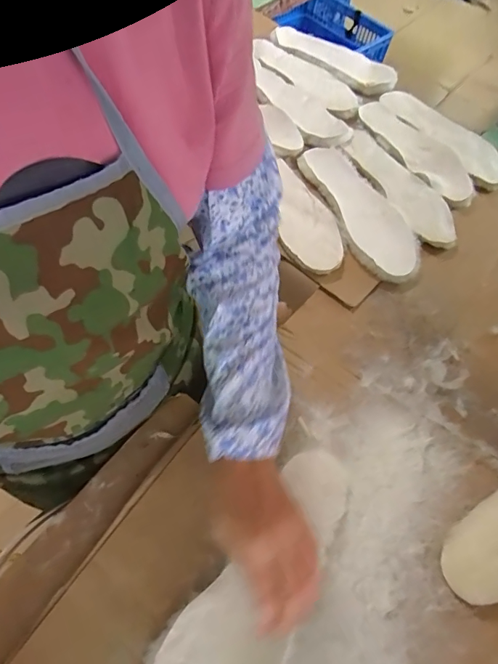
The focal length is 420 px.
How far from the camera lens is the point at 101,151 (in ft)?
0.692

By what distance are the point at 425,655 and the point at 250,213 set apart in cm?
42.7

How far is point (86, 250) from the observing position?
0.772 feet

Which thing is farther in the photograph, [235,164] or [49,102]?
[235,164]

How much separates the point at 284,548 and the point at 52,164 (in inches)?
11.59

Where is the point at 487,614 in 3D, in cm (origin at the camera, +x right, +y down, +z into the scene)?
(22.6, 26.7, 40.1)

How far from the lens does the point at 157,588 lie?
0.403 metres

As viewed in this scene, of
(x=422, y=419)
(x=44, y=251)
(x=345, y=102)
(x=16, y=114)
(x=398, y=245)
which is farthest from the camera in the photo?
(x=345, y=102)

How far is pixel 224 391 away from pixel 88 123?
0.229 meters

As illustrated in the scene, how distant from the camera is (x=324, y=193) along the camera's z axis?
70.3 centimetres

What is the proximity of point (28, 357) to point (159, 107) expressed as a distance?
155 millimetres

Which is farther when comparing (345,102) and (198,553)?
(345,102)

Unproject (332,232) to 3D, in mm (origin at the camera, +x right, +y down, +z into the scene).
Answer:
(129, -154, 653)

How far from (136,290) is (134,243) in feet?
0.106

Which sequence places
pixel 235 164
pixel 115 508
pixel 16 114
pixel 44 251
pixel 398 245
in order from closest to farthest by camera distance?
pixel 16 114, pixel 44 251, pixel 235 164, pixel 115 508, pixel 398 245

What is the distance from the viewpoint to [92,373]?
292 mm

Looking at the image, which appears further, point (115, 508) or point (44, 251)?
point (115, 508)

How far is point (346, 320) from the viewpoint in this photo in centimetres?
60.6

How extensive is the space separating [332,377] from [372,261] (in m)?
0.210

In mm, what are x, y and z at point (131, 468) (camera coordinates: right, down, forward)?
(-132, 154, 479)

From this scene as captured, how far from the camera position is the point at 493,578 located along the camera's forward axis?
40.8cm

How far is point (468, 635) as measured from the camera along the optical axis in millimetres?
396

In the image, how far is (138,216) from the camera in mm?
238
